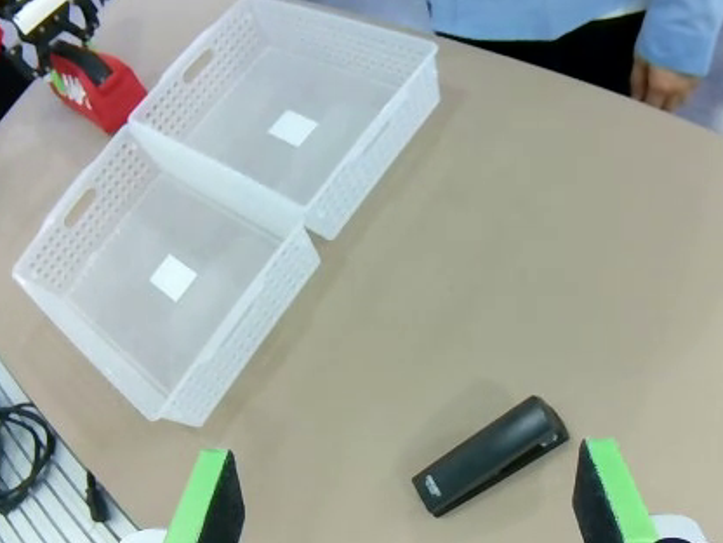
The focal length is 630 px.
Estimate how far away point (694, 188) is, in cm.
52.5
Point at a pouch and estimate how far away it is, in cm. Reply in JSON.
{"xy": [92, 86], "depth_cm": 70.3}
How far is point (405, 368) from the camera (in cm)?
52.4
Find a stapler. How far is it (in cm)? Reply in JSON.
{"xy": [490, 453], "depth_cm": 42.5}
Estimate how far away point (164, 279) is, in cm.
63.0
